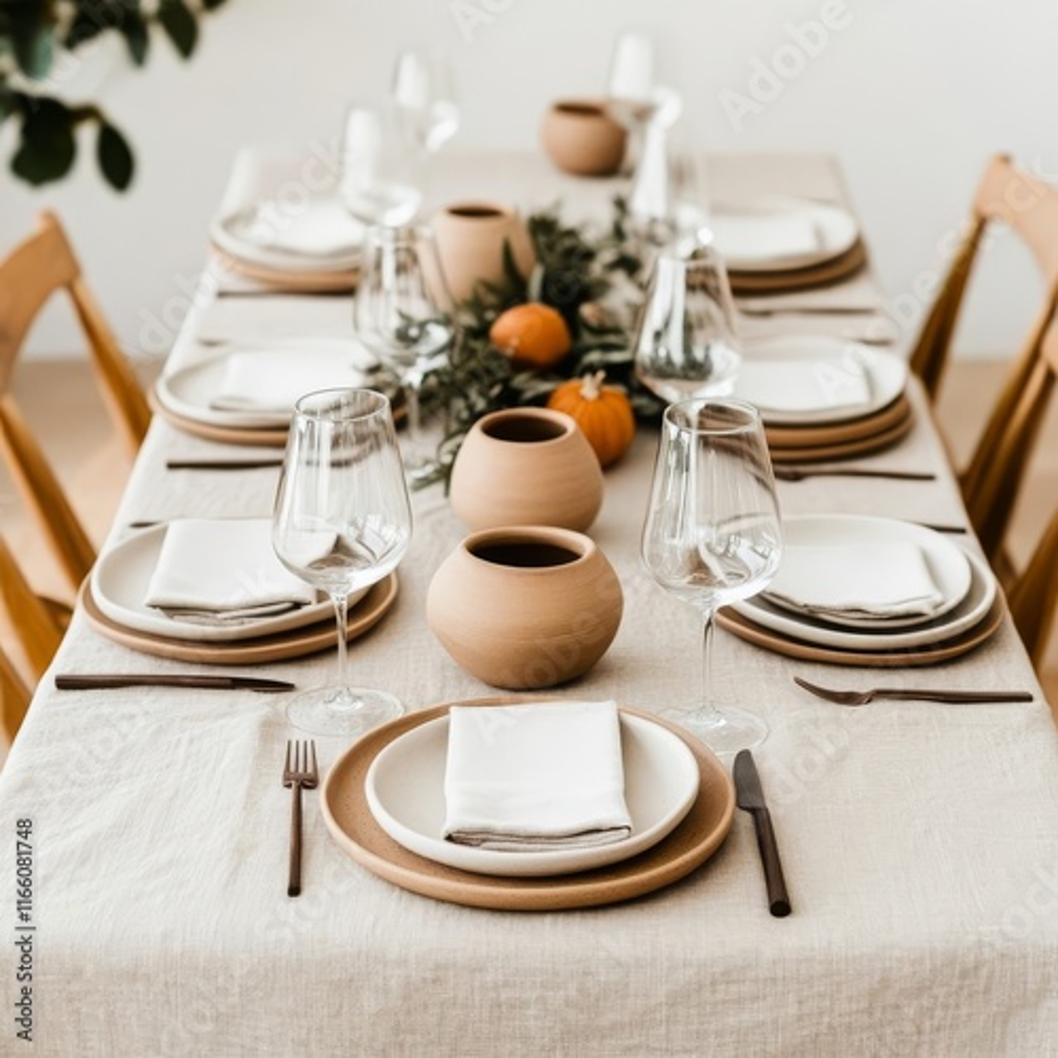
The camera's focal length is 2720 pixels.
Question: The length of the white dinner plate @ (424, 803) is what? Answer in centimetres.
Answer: about 24.2 cm

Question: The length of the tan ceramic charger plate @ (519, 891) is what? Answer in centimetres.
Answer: about 28.1 cm

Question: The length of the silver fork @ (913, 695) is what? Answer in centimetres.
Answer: about 19.1 cm

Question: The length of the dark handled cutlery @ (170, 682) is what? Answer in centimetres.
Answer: about 19.2 cm

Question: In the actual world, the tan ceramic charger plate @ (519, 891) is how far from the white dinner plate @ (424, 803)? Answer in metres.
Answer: about 0.139 m

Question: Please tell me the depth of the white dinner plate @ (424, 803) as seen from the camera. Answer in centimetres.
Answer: about 200.8 cm

